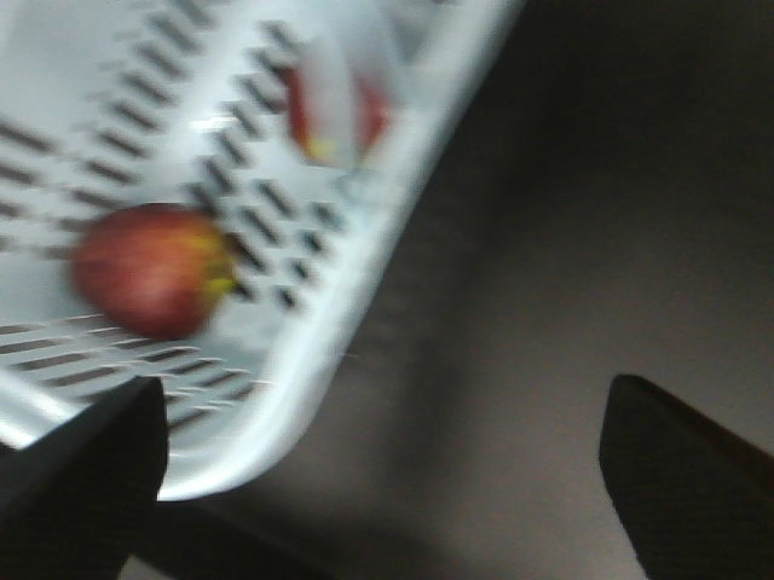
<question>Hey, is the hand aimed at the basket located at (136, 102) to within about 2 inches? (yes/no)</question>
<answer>No</answer>
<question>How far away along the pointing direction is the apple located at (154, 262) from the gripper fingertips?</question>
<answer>The along-axis distance from the fingertips to the apple located at (154, 262) works out to 7.1 inches.</answer>
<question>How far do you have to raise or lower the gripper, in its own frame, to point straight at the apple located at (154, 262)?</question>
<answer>In the gripper's frame, the vertical correction needed to align with the apple located at (154, 262) is 1.3 inches down.</answer>
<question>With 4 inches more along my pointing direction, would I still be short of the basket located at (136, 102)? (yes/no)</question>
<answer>Yes</answer>
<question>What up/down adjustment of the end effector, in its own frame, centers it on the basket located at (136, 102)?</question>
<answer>The TCP, moving up or down in the gripper's frame to center on the basket located at (136, 102), needs to go 1.6 inches up.</answer>
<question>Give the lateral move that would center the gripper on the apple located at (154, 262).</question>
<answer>Measured sideways from the fingers, the position of the apple located at (154, 262) is 4.4 inches to the left.</answer>
